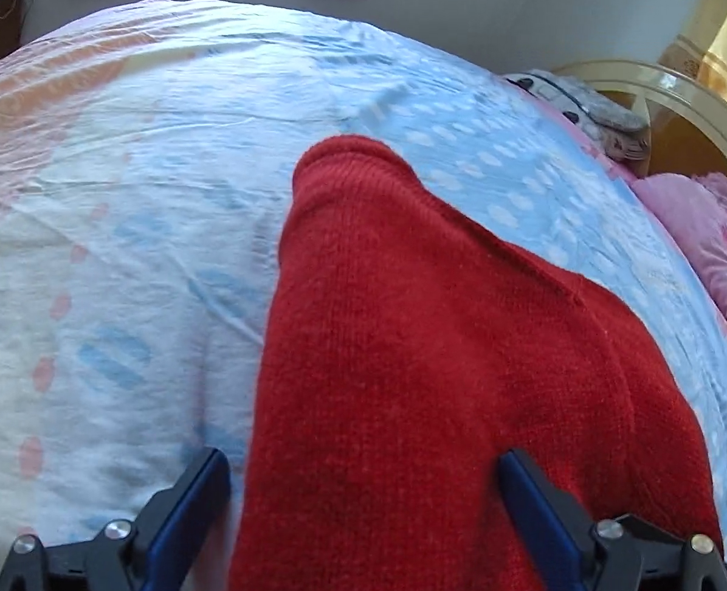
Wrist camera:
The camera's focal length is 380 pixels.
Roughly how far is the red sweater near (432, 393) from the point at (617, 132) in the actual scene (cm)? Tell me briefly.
That's roughly 150 cm.

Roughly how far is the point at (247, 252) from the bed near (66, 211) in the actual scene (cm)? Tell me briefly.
That's roughly 11 cm.

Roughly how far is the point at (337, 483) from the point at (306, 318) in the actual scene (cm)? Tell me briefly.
That's roughly 5 cm.

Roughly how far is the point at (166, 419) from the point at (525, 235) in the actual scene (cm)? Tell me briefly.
That's roughly 29 cm.

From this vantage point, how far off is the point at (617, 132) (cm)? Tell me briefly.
The point at (617, 132) sits about 106 cm away.

